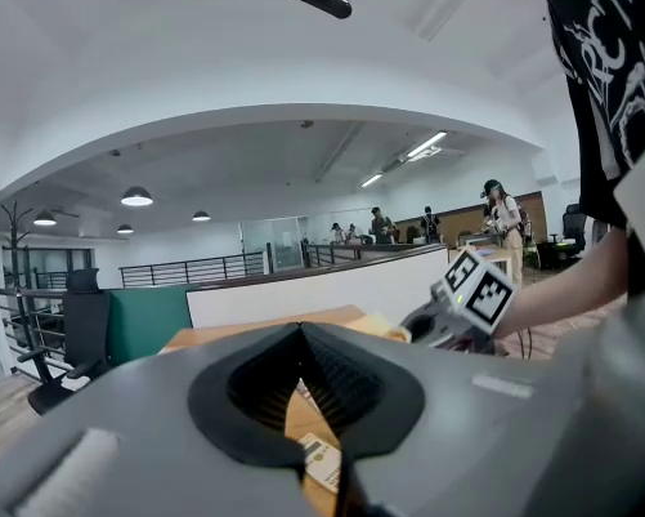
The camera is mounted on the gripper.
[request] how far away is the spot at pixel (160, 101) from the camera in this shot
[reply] 77.9 cm
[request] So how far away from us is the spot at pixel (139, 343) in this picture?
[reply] 90.1 cm
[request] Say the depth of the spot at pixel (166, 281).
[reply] 435.7 cm
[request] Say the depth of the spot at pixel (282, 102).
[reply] 99.9 cm
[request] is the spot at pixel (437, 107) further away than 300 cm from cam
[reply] no
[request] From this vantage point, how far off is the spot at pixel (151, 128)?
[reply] 83.1 cm
